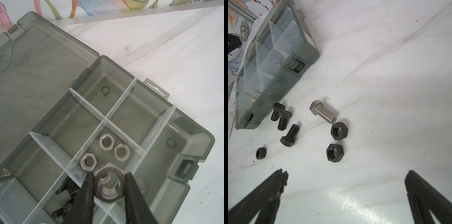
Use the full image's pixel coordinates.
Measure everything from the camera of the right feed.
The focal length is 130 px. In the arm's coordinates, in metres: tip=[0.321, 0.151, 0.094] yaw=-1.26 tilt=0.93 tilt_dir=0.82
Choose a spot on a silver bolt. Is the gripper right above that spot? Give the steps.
Silver bolt: pixel (322, 113)
Spot straight below the gripper: (377, 165)
Gap right in the image ≈ -0.082 m
Gap up in the image ≈ 0.072 m
Image right, in the arm's axes = (cos(yaw), sin(yaw)) = (cos(-1.26), sin(-1.26)) = (0.306, -0.952)
Image up, in the arm's axes = (-sin(yaw), cos(yaw)) = (0.952, 0.306)
Move = gap right × image right + gap up × image up = -0.082 × (0.306, -0.952) + 0.072 × (0.952, 0.306) = (0.043, 0.100) m
New position = tip + move = (0.321, 0.151) + (0.043, 0.100) = (0.364, 0.251) m
Distance to move = √(0.043² + 0.100²) = 0.109 m
Lined up (within 0.02 m)? 0.109 ≥ 0.02, so no
